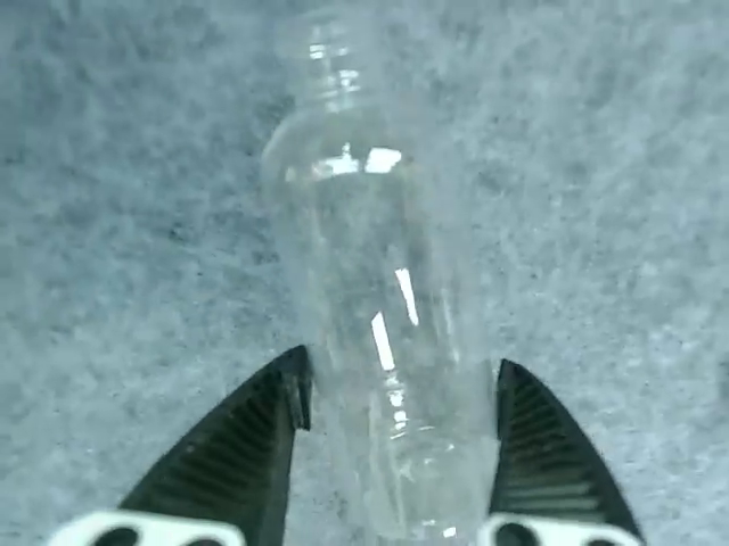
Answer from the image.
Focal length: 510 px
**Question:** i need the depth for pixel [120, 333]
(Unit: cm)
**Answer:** From the viewpoint of this photo, pixel [120, 333] is 12.9cm away.

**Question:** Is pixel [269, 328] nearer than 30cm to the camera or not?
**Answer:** Yes.

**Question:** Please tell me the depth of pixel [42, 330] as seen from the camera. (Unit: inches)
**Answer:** Relative to the camera, pixel [42, 330] sits at a depth of 5.1in.

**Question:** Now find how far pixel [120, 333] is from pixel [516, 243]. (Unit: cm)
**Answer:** The estimated distance from pixel [120, 333] to pixel [516, 243] is 10.0cm.

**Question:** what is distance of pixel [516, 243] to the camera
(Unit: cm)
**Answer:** In this image, the depth of pixel [516, 243] is roughly 12.0cm.

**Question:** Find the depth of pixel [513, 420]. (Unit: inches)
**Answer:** In camera coordinates, pixel [513, 420] has a depth of 3.9in.

